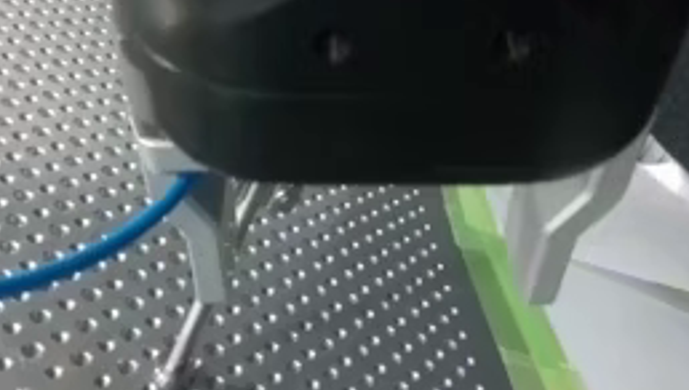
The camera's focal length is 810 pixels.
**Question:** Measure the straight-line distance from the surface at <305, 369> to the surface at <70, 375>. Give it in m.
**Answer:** 0.114

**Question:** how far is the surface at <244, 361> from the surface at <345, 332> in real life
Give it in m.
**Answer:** 0.069

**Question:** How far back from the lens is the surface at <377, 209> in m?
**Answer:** 0.540

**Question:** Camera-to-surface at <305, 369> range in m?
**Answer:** 0.393

